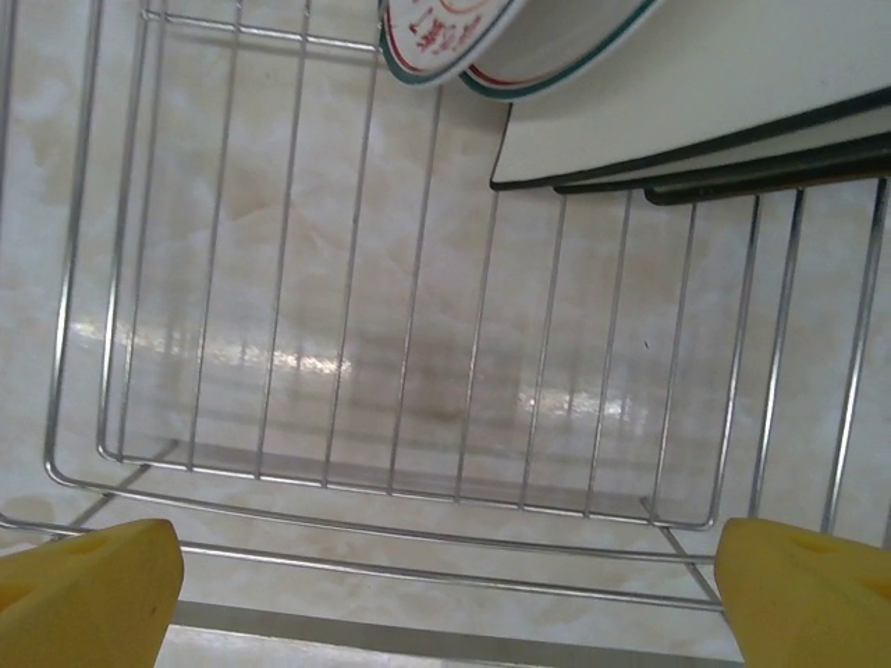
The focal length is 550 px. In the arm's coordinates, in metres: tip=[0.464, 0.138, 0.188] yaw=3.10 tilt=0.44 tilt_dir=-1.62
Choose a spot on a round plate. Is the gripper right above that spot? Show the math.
Round plate: at (432, 38)
Spot straight below the gripper: (443, 409)
Error right in the image ~ -0.004 m
Error up in the image ~ 0.149 m
Image right, in the arm's axes = (cos(yaw), sin(yaw)) = (cos(3.10), sin(3.10)) = (-0.999, 0.042)
Image up, in the arm's axes = (-sin(yaw), cos(yaw)) = (-0.042, -0.999)
Move = error right * image right + error up * image up = -0.004 * (-0.999, 0.042) + 0.149 * (-0.042, -0.999) = (-0.002, -0.149) m
Goal = tip + move = (0.464, 0.138) + (-0.002, -0.149) = (0.462, -0.011) m
Length of the move = sqrt((-0.002)**2 + (-0.149)**2) = 0.149 m
Lined up (within 0.02 m)? 0.149 >= 0.02, so no
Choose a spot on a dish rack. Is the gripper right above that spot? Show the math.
Dish rack: at (435, 469)
Spot straight below the gripper: (443, 409)
Error right in the image ~ -0.004 m
Error up in the image ~ -0.029 m
Image right, in the arm's axes = (cos(yaw), sin(yaw)) = (cos(3.10), sin(3.10)) = (-0.999, 0.042)
Image up, in the arm's axes = (-sin(yaw), cos(yaw)) = (-0.042, -0.999)
Move = error right * image right + error up * image up = -0.004 * (-0.999, 0.042) + (-0.029) * (-0.042, -0.999) = (0.005, 0.029) m
Goal = tip + move = (0.464, 0.138) + (0.005, 0.029) = (0.469, 0.167) m
Length of the move = sqrt(0.005**2 + 0.029**2) = 0.029 m
Lined up (within 0.02 m)? 0.029 >= 0.02, so no
